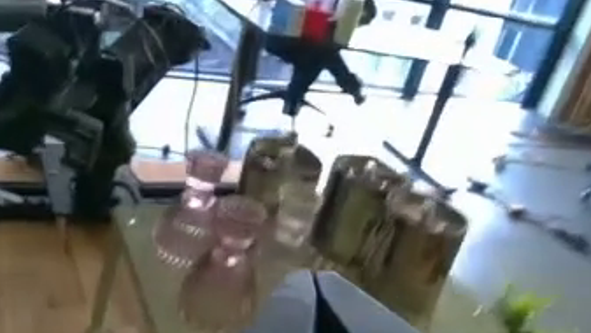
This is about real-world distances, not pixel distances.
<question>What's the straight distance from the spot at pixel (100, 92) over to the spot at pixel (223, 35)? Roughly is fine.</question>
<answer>around 353 centimetres</answer>
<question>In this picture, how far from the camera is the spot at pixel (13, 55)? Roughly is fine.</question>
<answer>around 57 centimetres</answer>
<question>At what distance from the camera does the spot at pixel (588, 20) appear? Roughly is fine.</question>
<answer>around 527 centimetres</answer>
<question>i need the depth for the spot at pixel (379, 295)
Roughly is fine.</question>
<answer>around 53 centimetres</answer>
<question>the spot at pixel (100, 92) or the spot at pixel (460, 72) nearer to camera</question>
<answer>the spot at pixel (100, 92)</answer>
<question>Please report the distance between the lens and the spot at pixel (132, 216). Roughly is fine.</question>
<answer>around 54 centimetres</answer>
